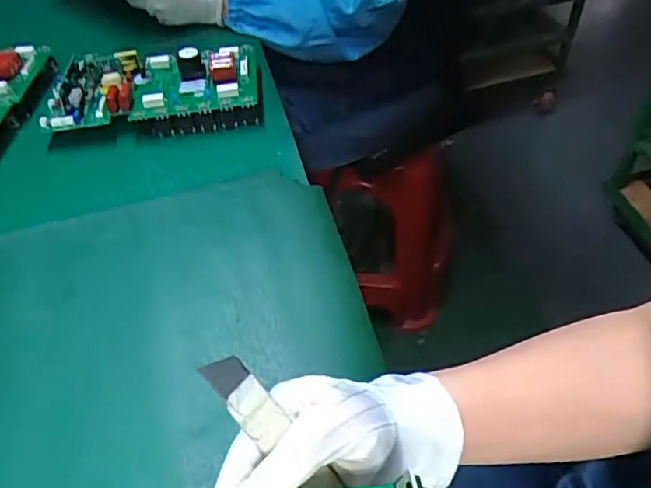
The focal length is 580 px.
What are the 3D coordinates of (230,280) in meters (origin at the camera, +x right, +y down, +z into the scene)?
(-0.076, 0.029, 0.456)

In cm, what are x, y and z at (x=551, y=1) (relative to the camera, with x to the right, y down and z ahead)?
(66.4, -71.5, 173.9)

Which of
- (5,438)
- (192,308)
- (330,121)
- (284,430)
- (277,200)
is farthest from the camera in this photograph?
(330,121)

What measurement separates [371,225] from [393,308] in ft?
0.71

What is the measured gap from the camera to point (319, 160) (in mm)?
899

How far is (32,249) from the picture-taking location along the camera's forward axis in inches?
19.60

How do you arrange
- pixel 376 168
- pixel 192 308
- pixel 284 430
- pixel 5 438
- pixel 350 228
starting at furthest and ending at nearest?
pixel 350 228 → pixel 376 168 → pixel 192 308 → pixel 5 438 → pixel 284 430

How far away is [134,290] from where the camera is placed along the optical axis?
18.13 inches

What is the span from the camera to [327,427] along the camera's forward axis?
0.28 m

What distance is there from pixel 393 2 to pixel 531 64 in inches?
43.74

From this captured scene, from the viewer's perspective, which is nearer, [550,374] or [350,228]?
[550,374]

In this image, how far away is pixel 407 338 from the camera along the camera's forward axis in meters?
1.26

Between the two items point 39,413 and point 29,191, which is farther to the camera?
point 29,191

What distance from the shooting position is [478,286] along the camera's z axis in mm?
1487

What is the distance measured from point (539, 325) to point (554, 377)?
1.17 metres

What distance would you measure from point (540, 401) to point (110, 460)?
268mm

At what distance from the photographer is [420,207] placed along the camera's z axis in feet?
4.42

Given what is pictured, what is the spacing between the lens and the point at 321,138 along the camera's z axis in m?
0.87

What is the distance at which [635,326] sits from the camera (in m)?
0.40

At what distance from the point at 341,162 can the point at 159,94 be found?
0.39 metres

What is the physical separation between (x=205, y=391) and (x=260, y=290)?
0.301 ft

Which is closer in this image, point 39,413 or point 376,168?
point 39,413

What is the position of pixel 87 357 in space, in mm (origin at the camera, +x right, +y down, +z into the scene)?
(-173, 82, 411)
